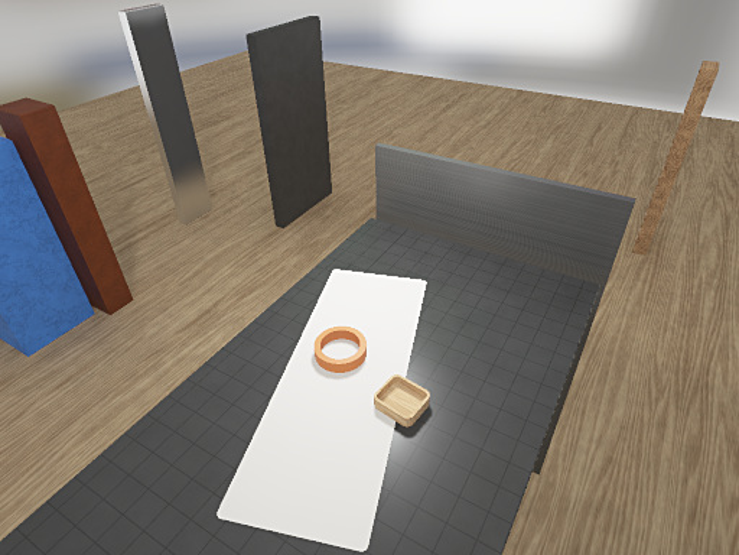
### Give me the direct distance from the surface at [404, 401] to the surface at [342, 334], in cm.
19.3 cm

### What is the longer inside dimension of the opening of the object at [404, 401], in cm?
6.9 cm

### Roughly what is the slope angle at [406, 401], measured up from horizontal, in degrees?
0°

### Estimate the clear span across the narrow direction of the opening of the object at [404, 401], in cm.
6.1 cm

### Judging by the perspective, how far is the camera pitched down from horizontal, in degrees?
38°

